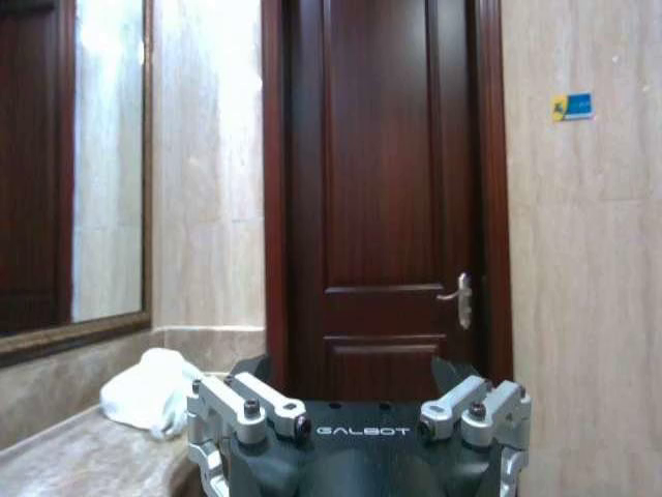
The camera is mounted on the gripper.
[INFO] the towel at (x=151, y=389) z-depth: 81.3 cm
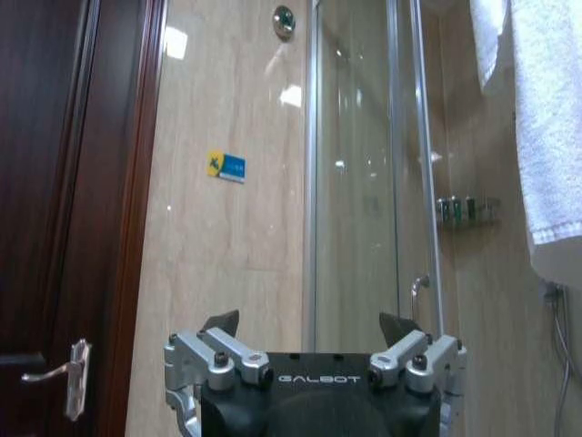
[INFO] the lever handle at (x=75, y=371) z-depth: 77.5 cm
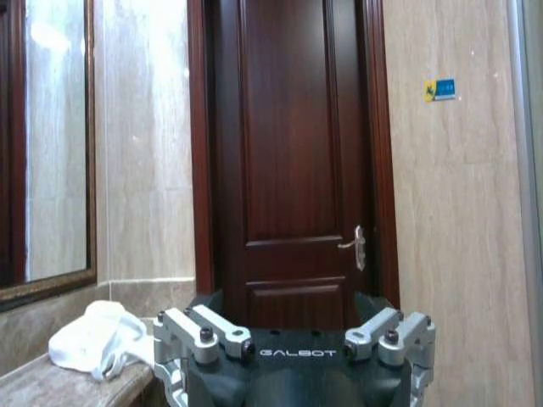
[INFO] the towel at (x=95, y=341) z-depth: 76.1 cm
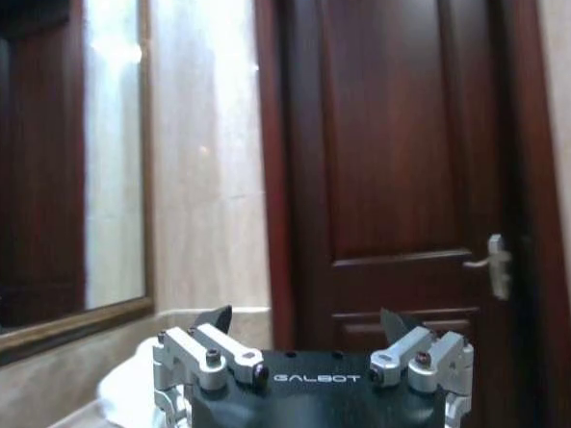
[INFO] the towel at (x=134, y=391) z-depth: 69.6 cm
